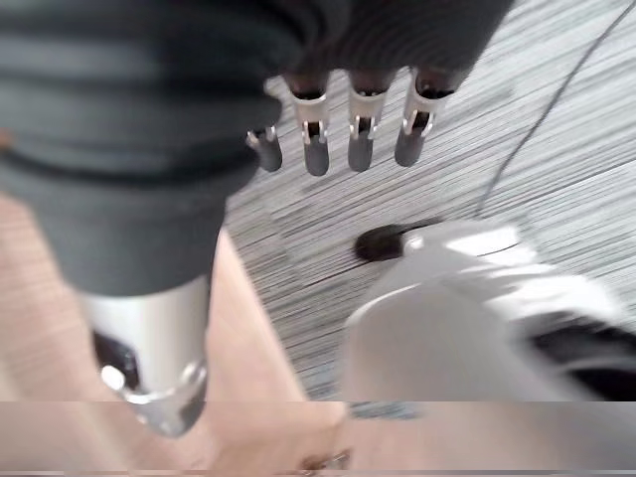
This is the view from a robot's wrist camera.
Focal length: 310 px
> Report the depth value at the point at <270, 367>.
The camera depth at the point at <270, 367> is 69.7 centimeters.
> Which of these is closer to the viewer: the point at <35, 54> or the point at <274, 155>?
Measured from the camera, the closer of the point at <35, 54> and the point at <274, 155> is the point at <35, 54>.
> How much distance separates the camera from the point at <265, 320>?
The point at <265, 320> lies at roughly 68.4 centimeters from the camera.
> Where along the depth axis is the point at <223, 101>, counting from the camera?
The camera sees the point at <223, 101> at a depth of 4.9 centimeters.
> Let me check the distance from the point at <274, 155> to the point at <363, 100>.
The 3D distance between the point at <274, 155> and the point at <363, 100> comes to 4.9 centimeters.
> Checking: how far is the point at <363, 100> from my camera right now?
The depth of the point at <363, 100> is 14.9 centimeters.
> The point at <83, 181> is how far from the camera?
The point at <83, 181> has a depth from the camera of 4.7 centimeters.
